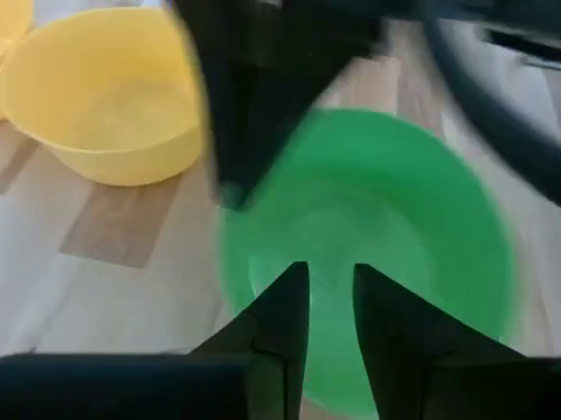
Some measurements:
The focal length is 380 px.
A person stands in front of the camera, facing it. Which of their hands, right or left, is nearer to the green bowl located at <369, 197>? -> left
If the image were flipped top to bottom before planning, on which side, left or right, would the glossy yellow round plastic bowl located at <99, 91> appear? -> left
